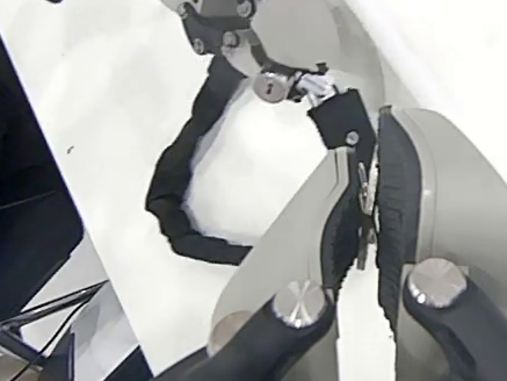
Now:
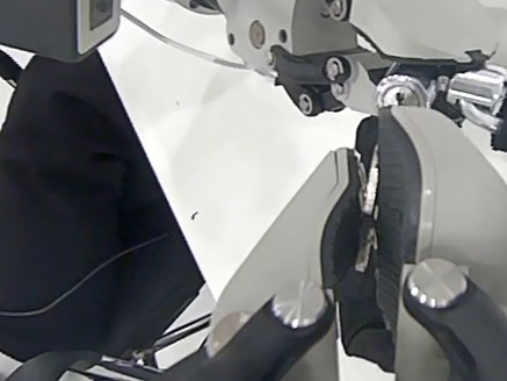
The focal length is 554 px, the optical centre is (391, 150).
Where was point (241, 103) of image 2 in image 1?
[119, 52]
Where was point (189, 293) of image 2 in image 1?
[67, 247]
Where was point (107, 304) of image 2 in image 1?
out of view
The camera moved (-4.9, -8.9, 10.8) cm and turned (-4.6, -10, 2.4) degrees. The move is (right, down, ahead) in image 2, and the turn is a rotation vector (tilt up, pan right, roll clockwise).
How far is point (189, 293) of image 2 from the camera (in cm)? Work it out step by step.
Same point in image 1: (67, 247)
Lens distortion: too large to triangulate
Estimated depth ≈ 72.1 cm
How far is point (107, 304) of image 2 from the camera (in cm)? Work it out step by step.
Same point in image 1: out of view, so can't triangulate
Estimated depth ≈ 69.0 cm
